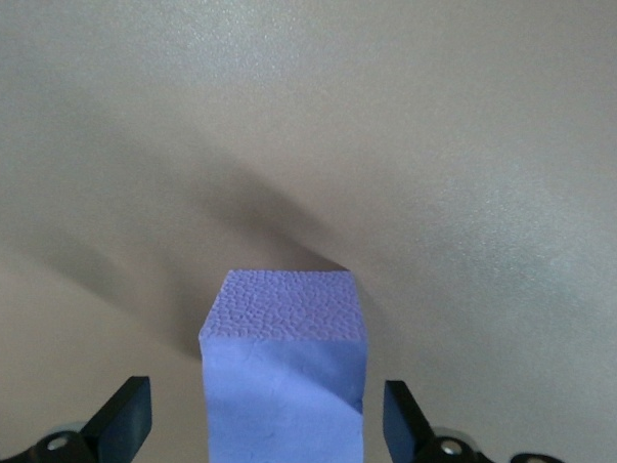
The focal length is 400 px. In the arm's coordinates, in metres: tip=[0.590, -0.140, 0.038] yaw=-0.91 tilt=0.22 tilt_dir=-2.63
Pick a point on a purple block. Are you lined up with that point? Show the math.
Purple block: pixel (283, 379)
Going straight down, the gripper lands at: (267, 400)
Offset right in the image ≈ 0.008 m
Offset up in the image ≈ 0.023 m
Image right, in the arm's axes = (cos(yaw), sin(yaw)) = (cos(-0.91), sin(-0.91)) = (0.614, -0.790)
Image up, in the arm's axes = (-sin(yaw), cos(yaw)) = (0.790, 0.614)
Move = offset right × image right + offset up × image up = 0.008 × (0.614, -0.790) + 0.023 × (0.790, 0.614) = (0.023, 0.008) m
New position = tip + move = (0.590, -0.140) + (0.023, 0.008) = (0.613, -0.132) m
Length of the move = √(0.023² + 0.008²) = 0.024 m
Lined up (within 0.02 m)? 0.024 ≥ 0.02, so no
